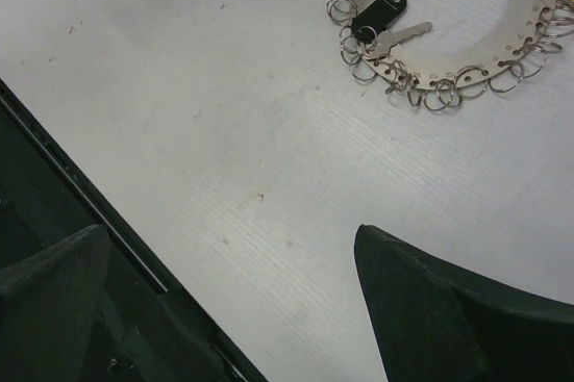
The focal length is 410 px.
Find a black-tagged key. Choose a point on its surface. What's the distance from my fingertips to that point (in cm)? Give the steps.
Where the fingertips would meet: at (230, 234), depth ≈ 14.9 cm
Black-tagged key: at (376, 18), depth ≈ 31.9 cm
Ahead = object depth - fingertip depth = 31.9 - 14.9 = 17.0 cm
Right of the fingertips ≈ 11.1 cm
Down from the fingertips ≈ -14.8 cm
Distance = √(ahead² + right² + down²) = √(17.0² + 11.1² + (-14.8)²) = 25.1 cm
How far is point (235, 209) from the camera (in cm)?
35.4
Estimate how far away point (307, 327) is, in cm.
31.4
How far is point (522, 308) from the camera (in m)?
0.07
